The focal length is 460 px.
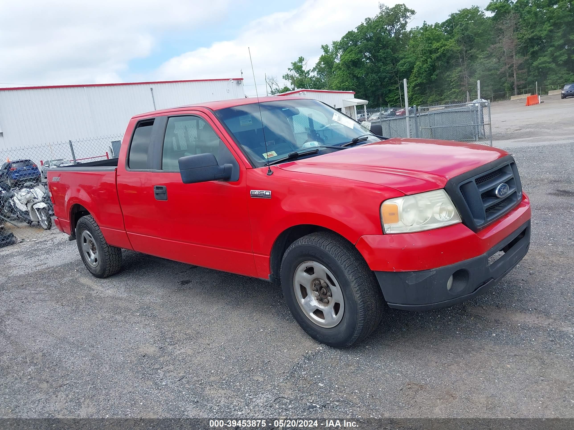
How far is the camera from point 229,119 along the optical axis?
4145 millimetres

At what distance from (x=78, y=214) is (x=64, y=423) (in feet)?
12.4

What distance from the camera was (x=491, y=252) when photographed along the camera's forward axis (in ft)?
10.2

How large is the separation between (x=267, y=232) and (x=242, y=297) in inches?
54.1

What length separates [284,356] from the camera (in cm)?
351

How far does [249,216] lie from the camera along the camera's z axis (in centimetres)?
377

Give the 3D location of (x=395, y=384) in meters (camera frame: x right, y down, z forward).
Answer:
(0.71, 1.11, 3.00)

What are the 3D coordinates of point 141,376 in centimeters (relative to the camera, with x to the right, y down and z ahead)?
(-111, 123, 349)

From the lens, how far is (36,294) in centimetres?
577

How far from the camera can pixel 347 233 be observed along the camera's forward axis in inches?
122

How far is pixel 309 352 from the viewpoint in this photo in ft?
11.6

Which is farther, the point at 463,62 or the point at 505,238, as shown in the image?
the point at 463,62

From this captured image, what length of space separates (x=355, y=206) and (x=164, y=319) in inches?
96.6

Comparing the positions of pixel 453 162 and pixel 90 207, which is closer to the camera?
pixel 453 162

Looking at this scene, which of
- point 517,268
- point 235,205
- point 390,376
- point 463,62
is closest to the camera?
point 390,376

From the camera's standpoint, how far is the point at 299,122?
435 centimetres

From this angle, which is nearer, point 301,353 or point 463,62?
point 301,353

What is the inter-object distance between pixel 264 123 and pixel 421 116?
14527mm

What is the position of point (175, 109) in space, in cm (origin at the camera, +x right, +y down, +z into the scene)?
(-114, -108, 467)

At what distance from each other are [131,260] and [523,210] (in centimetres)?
524

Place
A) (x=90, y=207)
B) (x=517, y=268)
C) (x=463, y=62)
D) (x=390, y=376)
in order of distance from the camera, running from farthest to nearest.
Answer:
1. (x=463, y=62)
2. (x=90, y=207)
3. (x=517, y=268)
4. (x=390, y=376)

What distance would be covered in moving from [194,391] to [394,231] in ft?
5.78

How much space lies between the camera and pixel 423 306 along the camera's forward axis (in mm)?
3004
